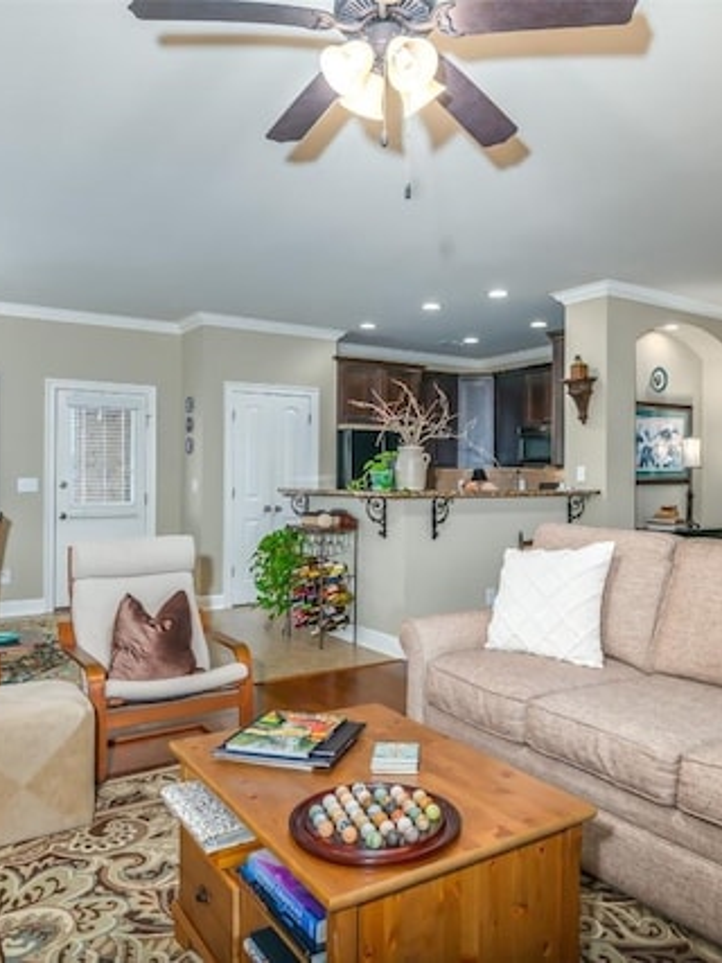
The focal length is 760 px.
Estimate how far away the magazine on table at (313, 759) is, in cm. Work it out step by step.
Endpoints: (215, 753), (360, 737)
True size ≈ 37.7 cm
Size in the image = sqrt((360 - 215)^2 + (753 - 737)^2) = 146 px
Depth = focal length * true size / size in the image = 760 * 37.7 / 146 = 196.2 cm
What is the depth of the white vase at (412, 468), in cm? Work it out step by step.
Endpoints: (411, 444), (411, 491)
True size ≈ 31.2 cm
Size in the image = 491 - 444 = 47 px
Depth = focal length * true size / size in the image = 760 * 31.2 / 47 = 504.5 cm
